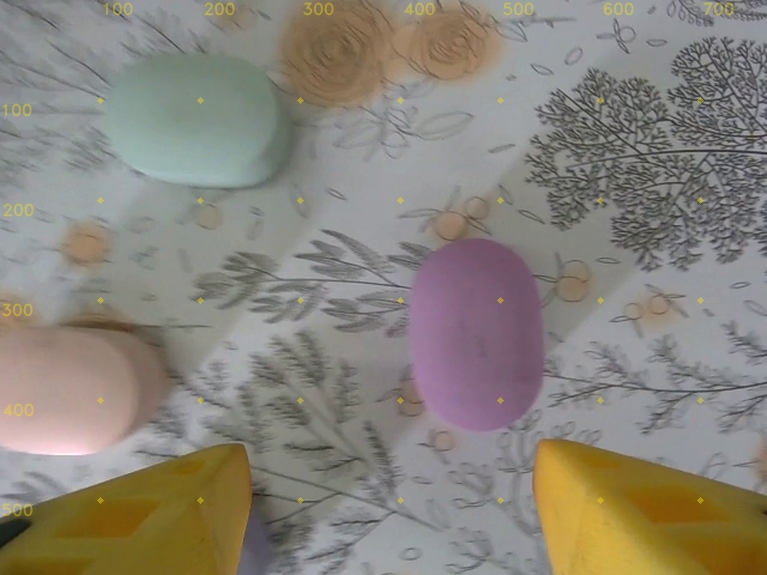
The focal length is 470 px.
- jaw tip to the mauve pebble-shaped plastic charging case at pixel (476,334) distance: 5.7 centimetres.
